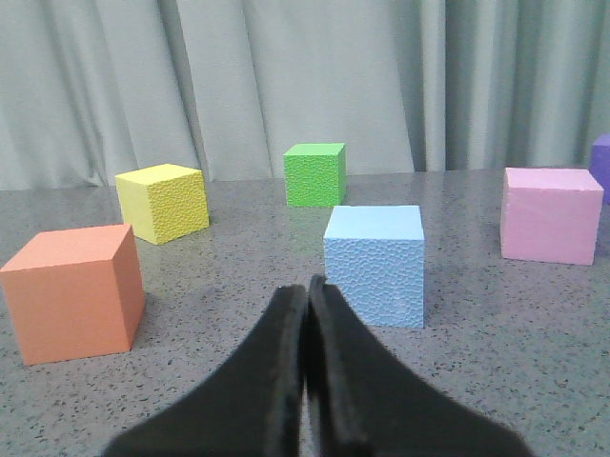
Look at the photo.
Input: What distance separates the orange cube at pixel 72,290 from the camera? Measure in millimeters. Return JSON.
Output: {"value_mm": 268}
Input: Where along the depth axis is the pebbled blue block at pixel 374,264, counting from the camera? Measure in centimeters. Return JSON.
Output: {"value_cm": 28.3}
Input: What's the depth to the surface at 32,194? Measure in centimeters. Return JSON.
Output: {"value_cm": 64.9}
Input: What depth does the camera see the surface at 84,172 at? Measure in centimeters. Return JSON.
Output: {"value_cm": 66.5}
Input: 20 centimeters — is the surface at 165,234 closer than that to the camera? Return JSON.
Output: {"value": false}
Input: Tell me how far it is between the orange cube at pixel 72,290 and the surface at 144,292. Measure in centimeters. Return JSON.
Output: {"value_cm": 9.2}
